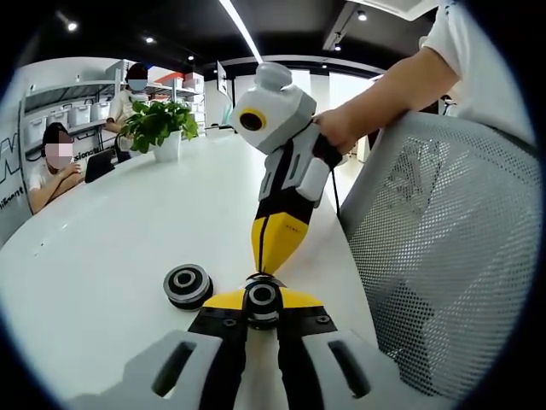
point (332, 87) z-depth (cm) = 453
camera depth of the wheel seen at (262, 299) (cm) = 12
point (245, 202) depth (from camera) (cm) = 30
farther of point (148, 266) and point (315, 183) = point (148, 266)
farther from camera (point (208, 83) vs point (294, 184)) = point (208, 83)
distance camera to point (283, 266) (cm) = 17
the wheel seen at (262, 299) to point (294, 184) dist (cm) = 9
line length point (283, 266) to point (208, 83) (cm) = 645
